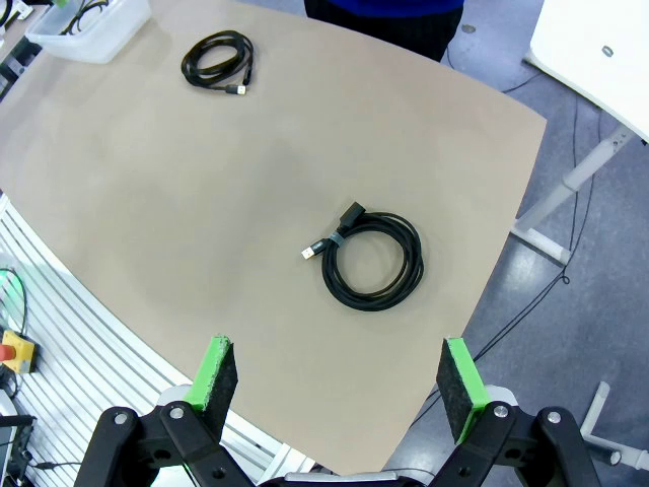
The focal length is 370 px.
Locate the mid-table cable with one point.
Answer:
[218,61]

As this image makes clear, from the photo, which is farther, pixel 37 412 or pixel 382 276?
pixel 37 412

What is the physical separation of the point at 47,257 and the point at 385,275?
2.430 ft

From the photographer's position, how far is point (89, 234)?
19.90 inches

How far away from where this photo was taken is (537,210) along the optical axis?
111.4 cm

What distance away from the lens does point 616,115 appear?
0.51 m

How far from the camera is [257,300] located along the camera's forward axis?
456 mm

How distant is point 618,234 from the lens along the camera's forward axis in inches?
50.54

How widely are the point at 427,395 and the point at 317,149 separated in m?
0.36

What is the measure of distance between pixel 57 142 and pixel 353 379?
69.9 centimetres

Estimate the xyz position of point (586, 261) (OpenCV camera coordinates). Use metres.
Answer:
(1.092, 0.038, 1.271)

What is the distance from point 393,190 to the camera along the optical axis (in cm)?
47.9

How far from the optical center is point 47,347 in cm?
61.3

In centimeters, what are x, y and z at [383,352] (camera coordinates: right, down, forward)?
(6.9, 12.0, 42.6)

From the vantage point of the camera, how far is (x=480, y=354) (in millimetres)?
1236

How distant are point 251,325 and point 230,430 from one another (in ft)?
0.78

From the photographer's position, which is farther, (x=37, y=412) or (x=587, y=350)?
(x=587, y=350)

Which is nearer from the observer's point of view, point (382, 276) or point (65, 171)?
point (382, 276)
